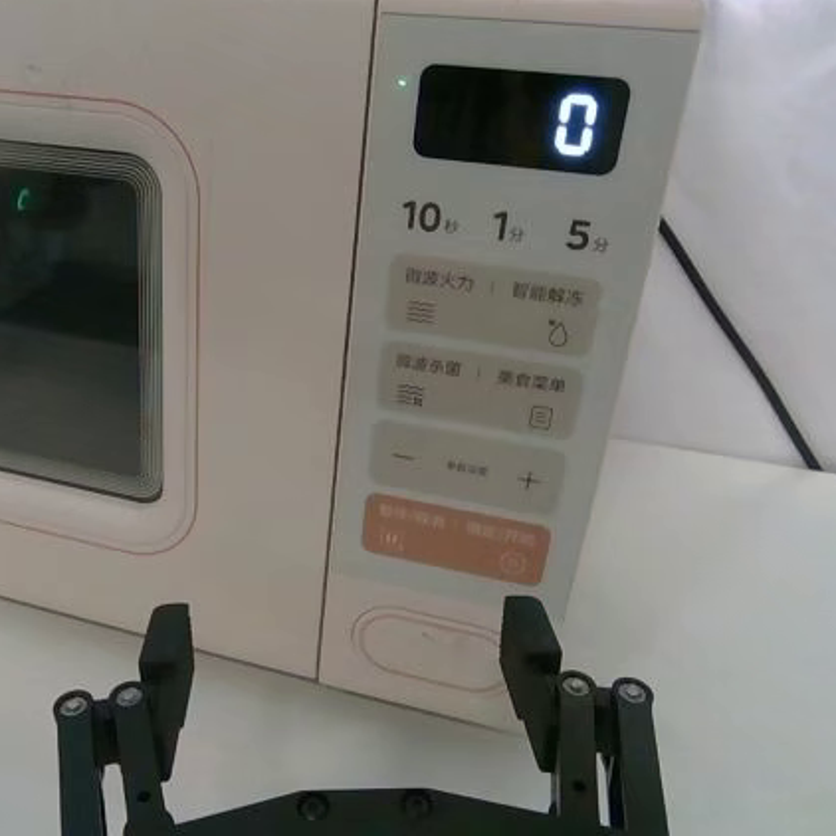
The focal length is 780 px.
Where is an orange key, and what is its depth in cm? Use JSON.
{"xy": [456, 541], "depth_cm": 24.8}
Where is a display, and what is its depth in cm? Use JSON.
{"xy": [522, 119], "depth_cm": 19.9}
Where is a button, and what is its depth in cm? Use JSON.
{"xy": [434, 642], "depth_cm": 26.6}
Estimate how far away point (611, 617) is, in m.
0.35
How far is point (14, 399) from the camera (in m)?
0.29
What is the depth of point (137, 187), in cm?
24.1
